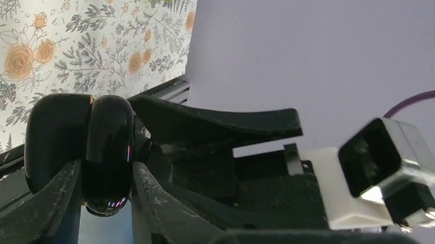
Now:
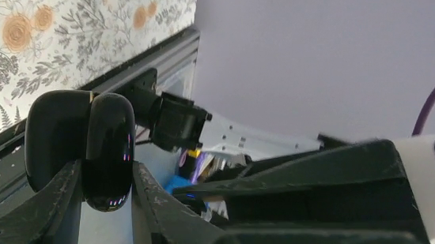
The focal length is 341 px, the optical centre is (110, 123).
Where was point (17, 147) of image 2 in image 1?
[5, 175]
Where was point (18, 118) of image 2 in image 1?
[10, 145]
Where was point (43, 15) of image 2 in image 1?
[45, 48]
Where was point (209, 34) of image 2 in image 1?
[198, 85]
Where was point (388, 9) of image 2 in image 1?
[363, 74]
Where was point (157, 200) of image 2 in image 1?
on the gripper
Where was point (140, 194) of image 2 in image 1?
on the gripper
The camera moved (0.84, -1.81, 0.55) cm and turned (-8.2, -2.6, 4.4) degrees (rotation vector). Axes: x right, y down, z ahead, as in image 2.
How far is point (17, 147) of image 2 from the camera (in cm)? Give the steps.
Match in image 1: (5, 175)
Lens distortion: small
Without the rotation = (5, 175) rotated by (8.2, 2.6, -4.4) degrees = (25, 133)
Shift in y = 133 − 147 = -14 px
Pixels from centre = 133 − 123 = 10 px
Depth = (focal length × move down − pixels from centre × move ahead) ÷ shift = (341 × (-1.81) − 10 × 0.55) ÷ (-14) = (-617.21 − 5.5) ÷ (-14) = -622.71 ÷ (-14) = 44.5 cm
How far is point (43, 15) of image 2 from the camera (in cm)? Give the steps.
Match in image 1: (45, 48)
Lens distortion: small
Without the rotation = (45, 48) rotated by (8.2, 2.6, -4.4) degrees = (51, 1)
Shift in y = 1 − 15 = -14 px
Pixels from centre = 1 − 123 = -122 px
Depth = (focal length × move down − pixels from centre × move ahead) ÷ shift = (341 × (-1.81) − (-122) × 0.55) ÷ (-14) = (-617.21 − (-67.1)) ÷ (-14) = -550.11 ÷ (-14) = 39.3 cm
